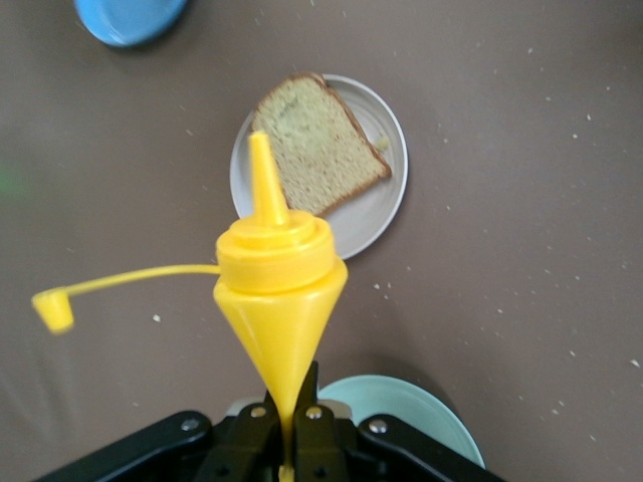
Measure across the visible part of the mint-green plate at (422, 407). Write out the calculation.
True size ≈ 13.8 cm
Opposite edges: (326, 385), (468, 432)
Size in the image = √((468 − 326)² + (432 − 385)²) = 150 px
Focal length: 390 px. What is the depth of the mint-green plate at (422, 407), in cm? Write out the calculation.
Distance from the camera = focal length × true size / size in the image = 390 × 13.8 / 150 = 35.9 cm
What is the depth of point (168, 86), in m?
0.51
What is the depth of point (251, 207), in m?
0.44
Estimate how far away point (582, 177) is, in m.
0.34
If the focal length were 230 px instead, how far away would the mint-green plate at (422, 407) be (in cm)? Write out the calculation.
Distance from the camera = focal length × true size / size in the image = 230 × 13.8 / 150 = 21.2 cm
